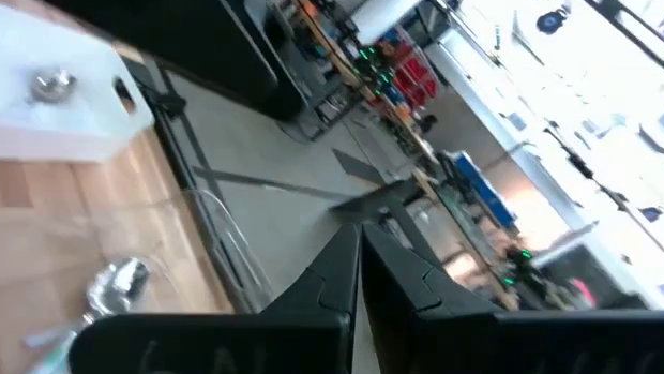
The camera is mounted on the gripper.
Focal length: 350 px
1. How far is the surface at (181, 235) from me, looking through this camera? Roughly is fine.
About 46cm
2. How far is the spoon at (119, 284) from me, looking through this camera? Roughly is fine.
About 32cm
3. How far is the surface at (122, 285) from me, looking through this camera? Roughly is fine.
About 33cm
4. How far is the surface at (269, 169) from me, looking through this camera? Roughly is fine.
About 268cm
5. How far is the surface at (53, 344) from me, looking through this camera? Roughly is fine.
About 28cm
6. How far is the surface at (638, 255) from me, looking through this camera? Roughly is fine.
About 393cm
